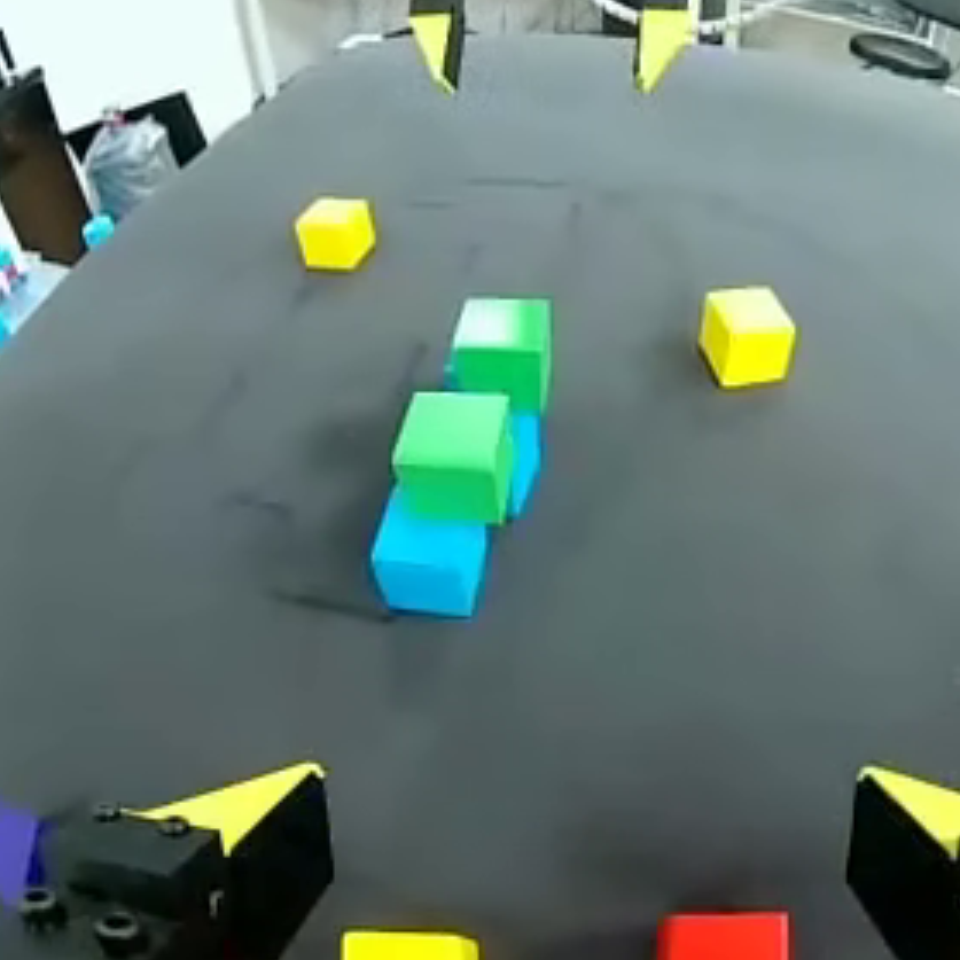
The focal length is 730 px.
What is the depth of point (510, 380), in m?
0.241
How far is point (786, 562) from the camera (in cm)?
25.2
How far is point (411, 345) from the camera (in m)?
0.324
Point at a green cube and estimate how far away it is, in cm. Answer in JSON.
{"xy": [459, 445], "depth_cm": 20.7}
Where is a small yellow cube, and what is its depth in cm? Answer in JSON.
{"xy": [335, 232], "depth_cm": 34.6}
